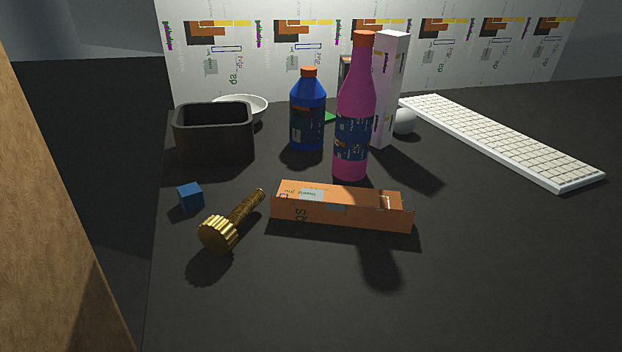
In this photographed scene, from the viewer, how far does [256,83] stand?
1106 millimetres

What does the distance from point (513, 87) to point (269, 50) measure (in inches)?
29.86

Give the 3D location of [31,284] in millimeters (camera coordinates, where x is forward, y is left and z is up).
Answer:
(638, 528, -204)

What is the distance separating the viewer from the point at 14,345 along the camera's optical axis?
56.7cm

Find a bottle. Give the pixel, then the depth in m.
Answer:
[355,112], 0.504 m

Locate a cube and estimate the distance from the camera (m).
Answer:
[191, 196], 0.479 m

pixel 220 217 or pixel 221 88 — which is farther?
pixel 221 88

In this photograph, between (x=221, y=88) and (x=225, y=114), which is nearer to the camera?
(x=225, y=114)

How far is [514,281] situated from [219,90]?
0.95 meters

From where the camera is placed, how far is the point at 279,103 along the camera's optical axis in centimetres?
85.9

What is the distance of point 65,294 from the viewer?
2.505 feet

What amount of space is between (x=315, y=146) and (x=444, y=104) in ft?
1.30

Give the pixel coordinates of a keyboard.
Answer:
(505,144)

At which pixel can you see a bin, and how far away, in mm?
(213, 138), 562 mm

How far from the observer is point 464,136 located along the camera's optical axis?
0.70m

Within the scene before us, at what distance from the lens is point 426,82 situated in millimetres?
1297

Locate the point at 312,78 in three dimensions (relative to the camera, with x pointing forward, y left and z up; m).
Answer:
(0.600, -0.002, 0.174)

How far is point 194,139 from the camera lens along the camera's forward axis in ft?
1.82

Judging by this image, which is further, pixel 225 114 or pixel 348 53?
pixel 348 53

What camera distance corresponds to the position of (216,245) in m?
0.41

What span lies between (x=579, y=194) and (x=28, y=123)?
1056 millimetres
